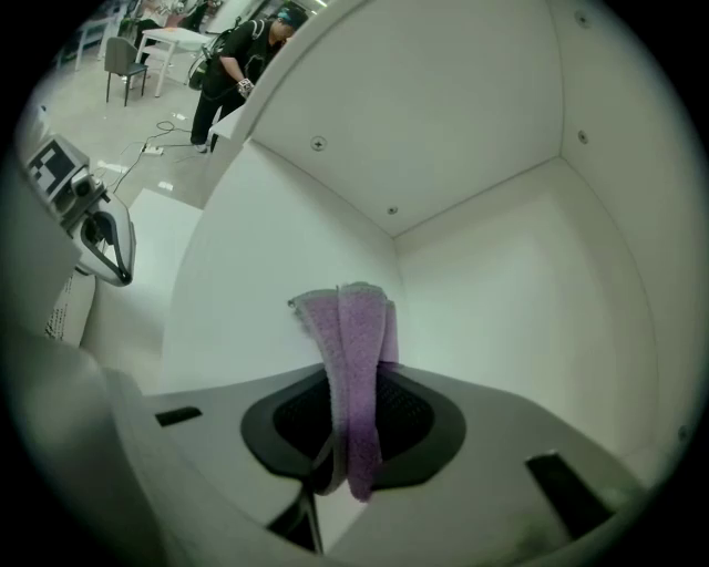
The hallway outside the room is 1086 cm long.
Q1. Which is the more faraway one, the purple cloth at (356, 354) or point (461, 347)? Answer in a sentence.
A1. My answer is point (461, 347).

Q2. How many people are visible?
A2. There is one person visible.

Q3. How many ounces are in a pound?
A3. There are 16 ounces in a pound.

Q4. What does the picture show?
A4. A gripper holds a fuzzy cloth inside a white box-like compartment, with a person and some furniture in the room behind.

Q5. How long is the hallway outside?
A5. The hallway outside is 1086 cm long.

Q6. What's the spatial distance between point (248, 302) and point (277, 245)? Tell me briefly.
A6. 0.047 metres or so.

Q7. how far between the purple cloth at (356, 354) and point (386, 225)
Answer in a sentence.
A7. It comes to 0.210 metres.

